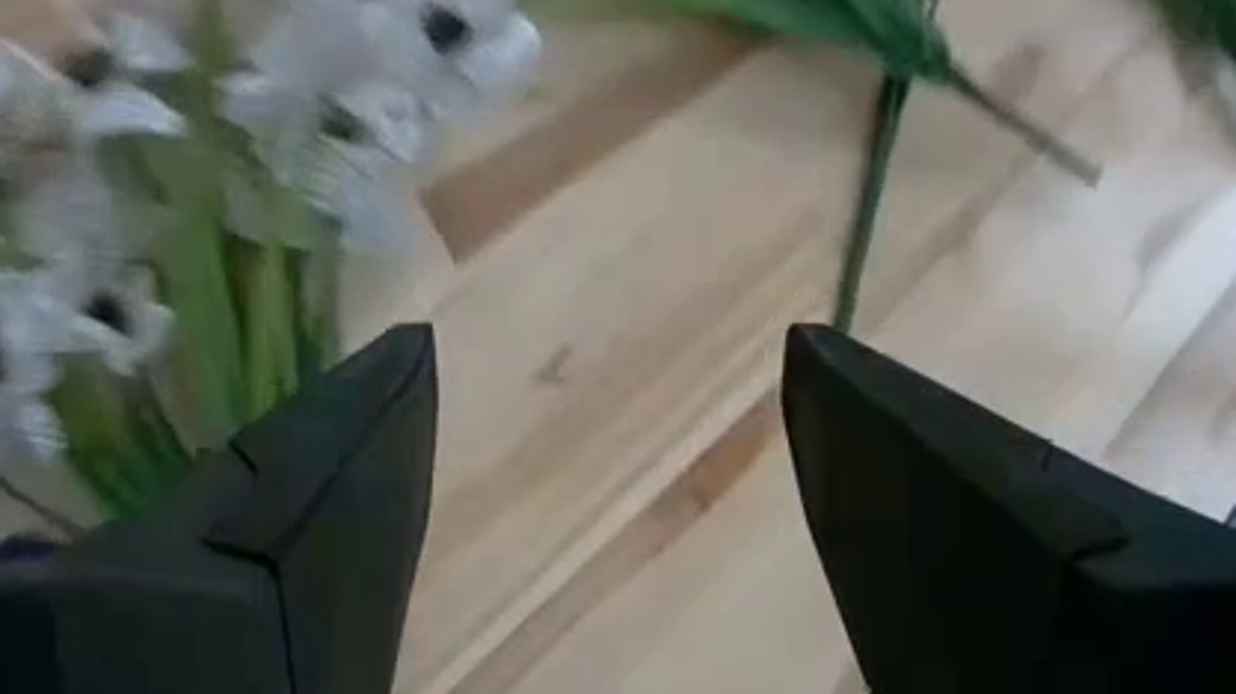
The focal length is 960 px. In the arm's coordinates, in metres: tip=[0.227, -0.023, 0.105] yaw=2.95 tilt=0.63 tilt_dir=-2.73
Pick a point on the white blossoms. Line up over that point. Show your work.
White blossoms: at (277, 51)
Where the gripper would land: (325, 297)
Offset right in the picture ≈ -0.015 m
Offset up in the picture ≈ 0.047 m
Picture right, in the arm's axes = (cos(yaw), sin(yaw)) = (cos(2.95), sin(2.95)) = (-0.982, 0.190)
Picture up, in the arm's axes = (-sin(yaw), cos(yaw)) = (-0.190, -0.982)
Move = offset right × picture right + offset up × picture up = -0.015 × (-0.982, 0.190) + 0.047 × (-0.190, -0.982) = (0.006, -0.049) m
Goal = tip + move = (0.227, -0.023) + (0.006, -0.049) = (0.233, -0.072) m
Distance to move = √(0.006² + (-0.049)²) = 0.049 m
Lined up already (within 0.02 m)? 0.049 ≥ 0.02, so no
